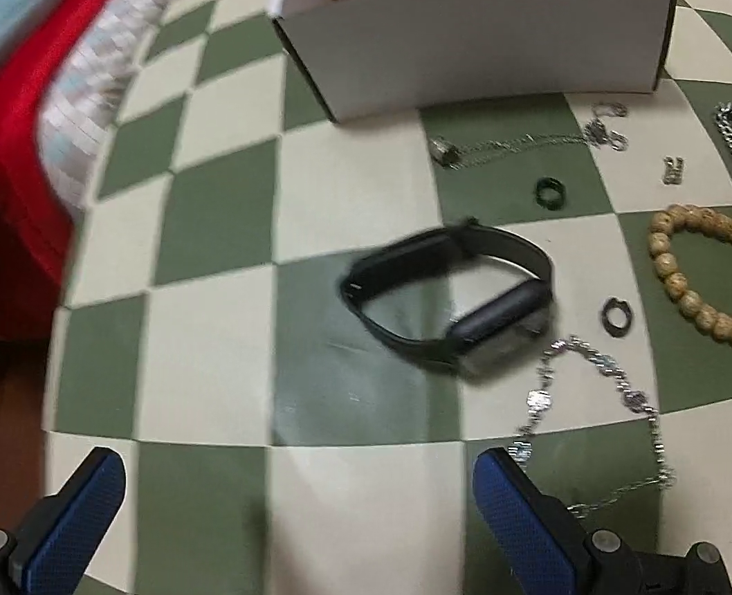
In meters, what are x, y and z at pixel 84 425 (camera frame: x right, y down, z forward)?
(-0.153, 0.070, 0.188)

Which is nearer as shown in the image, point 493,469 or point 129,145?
point 493,469

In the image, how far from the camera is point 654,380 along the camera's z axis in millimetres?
129

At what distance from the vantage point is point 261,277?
0.617ft

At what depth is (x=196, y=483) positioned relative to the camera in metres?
0.160

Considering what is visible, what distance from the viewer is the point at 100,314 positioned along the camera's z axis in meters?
0.212

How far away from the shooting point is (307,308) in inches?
6.93

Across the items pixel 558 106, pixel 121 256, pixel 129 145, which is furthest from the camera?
pixel 129 145

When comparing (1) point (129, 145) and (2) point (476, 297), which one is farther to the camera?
(1) point (129, 145)

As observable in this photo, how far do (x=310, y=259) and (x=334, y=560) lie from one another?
0.124 m

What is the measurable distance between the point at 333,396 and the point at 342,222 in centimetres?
7.6

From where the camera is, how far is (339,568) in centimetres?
13.4

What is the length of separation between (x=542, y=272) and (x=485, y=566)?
0.338 ft

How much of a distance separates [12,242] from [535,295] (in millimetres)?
527

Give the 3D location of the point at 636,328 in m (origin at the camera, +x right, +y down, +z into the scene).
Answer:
(0.103, 0.009, 0.137)

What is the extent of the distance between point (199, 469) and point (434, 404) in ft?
0.338

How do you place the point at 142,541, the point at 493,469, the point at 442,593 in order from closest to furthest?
the point at 493,469, the point at 442,593, the point at 142,541

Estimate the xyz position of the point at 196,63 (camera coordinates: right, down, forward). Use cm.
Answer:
(-12.5, -18.8, 27.9)

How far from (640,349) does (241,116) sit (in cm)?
24.0

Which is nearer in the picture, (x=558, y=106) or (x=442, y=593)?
(x=442, y=593)

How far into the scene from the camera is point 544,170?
0.554ft

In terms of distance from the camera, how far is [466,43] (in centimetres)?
15.9

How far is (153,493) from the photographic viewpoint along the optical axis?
163mm
